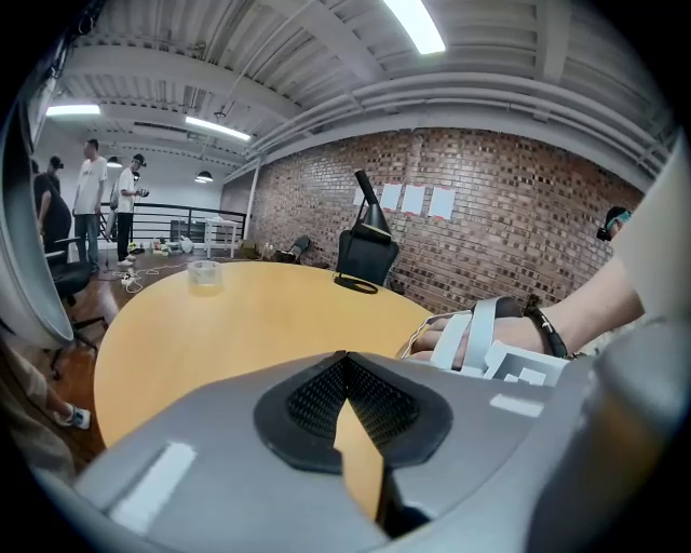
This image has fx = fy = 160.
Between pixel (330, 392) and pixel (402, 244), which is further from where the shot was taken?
Looks like pixel (402, 244).
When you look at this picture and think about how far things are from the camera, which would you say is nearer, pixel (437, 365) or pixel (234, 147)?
Pixel (437, 365) is closer to the camera.
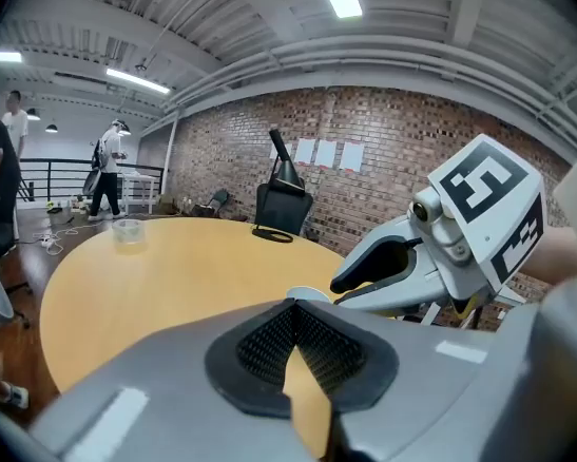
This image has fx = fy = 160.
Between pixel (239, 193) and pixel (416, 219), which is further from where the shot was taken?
Looks like pixel (239, 193).
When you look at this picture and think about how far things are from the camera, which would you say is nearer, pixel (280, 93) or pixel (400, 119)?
Pixel (400, 119) is closer to the camera.
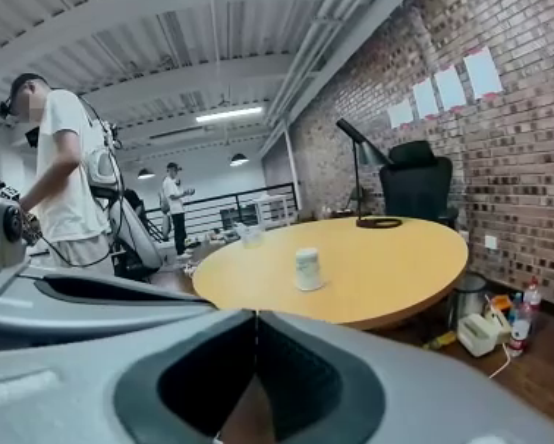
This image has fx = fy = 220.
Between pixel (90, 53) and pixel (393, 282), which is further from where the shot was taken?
Looks like pixel (90, 53).
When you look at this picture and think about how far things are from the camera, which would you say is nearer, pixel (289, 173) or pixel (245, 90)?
Pixel (245, 90) is closer to the camera.
